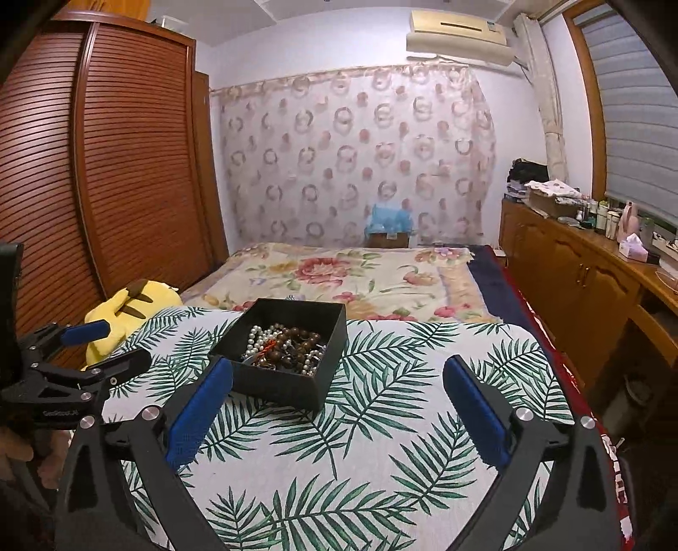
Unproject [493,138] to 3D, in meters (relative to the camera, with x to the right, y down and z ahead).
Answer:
(1.243, -1.180, 1.566)

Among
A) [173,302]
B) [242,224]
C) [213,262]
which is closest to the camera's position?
[173,302]

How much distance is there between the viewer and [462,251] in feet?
4.35

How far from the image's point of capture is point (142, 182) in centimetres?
82.1

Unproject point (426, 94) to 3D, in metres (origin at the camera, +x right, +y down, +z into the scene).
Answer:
(0.690, -1.490, 1.545)

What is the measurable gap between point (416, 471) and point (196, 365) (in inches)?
11.94

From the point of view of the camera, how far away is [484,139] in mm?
1591

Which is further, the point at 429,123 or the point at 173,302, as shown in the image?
the point at 429,123

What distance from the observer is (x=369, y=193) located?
6.620 feet

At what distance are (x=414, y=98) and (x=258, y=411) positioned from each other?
218.6 centimetres

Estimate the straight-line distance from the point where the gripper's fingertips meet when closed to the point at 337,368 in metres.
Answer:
0.19

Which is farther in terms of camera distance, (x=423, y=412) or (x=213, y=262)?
(x=213, y=262)

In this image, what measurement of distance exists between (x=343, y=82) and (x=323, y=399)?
2204 millimetres

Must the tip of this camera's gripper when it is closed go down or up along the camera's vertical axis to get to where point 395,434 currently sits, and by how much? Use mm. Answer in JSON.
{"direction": "down", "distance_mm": 105}

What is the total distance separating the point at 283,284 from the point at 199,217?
638 millimetres

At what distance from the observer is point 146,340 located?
1.205 feet

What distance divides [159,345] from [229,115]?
7.523 ft

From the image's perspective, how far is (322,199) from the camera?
6.845ft

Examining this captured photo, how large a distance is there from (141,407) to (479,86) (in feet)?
8.25

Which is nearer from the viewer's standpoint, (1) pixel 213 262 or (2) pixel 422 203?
(1) pixel 213 262

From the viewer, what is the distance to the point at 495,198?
1810 mm

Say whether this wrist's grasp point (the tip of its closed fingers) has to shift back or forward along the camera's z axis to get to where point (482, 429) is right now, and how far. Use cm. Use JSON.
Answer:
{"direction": "back", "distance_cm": 6.1}

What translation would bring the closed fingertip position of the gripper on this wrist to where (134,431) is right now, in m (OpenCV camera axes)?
(-0.062, 0.007, -0.078)

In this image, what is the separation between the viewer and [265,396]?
259 millimetres

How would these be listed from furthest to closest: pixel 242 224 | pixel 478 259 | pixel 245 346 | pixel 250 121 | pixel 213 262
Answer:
pixel 242 224 > pixel 250 121 > pixel 213 262 > pixel 478 259 > pixel 245 346

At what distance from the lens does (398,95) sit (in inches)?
62.85

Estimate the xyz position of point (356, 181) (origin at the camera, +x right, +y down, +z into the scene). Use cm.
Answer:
(15.1, -84.2, 198.8)
